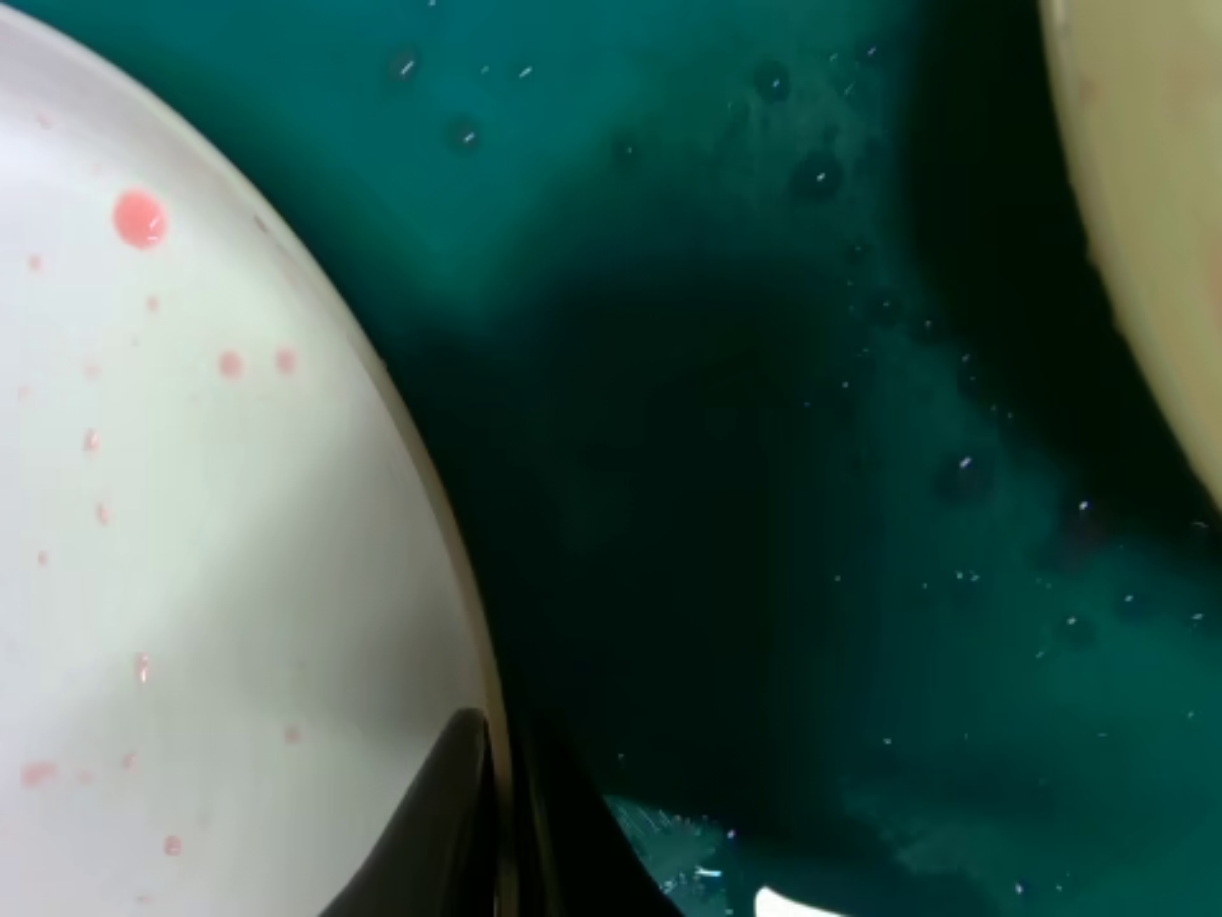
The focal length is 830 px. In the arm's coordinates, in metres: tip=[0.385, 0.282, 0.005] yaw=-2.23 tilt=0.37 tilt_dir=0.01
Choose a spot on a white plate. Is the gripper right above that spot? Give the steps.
White plate: pixel (133, 594)
Where the gripper would land: (508, 741)
Error right in the image ≈ -0.050 m
Error up in the image ≈ 0.014 m
Image right, in the arm's axes = (cos(yaw), sin(yaw)) = (cos(-2.23), sin(-2.23)) = (-0.612, -0.790)
Image up, in the arm's axes = (-sin(yaw), cos(yaw)) = (0.790, -0.612)
Move = error right * image right + error up * image up = -0.050 * (-0.612, -0.790) + 0.014 * (0.790, -0.612) = (0.042, 0.031) m
Goal = tip + move = (0.385, 0.282) + (0.042, 0.031) = (0.427, 0.313) m
Distance to move = sqrt(0.042^2 + 0.031^2) = 0.052 m
Lined up (within 0.02 m)? 0.052 >= 0.02, so no
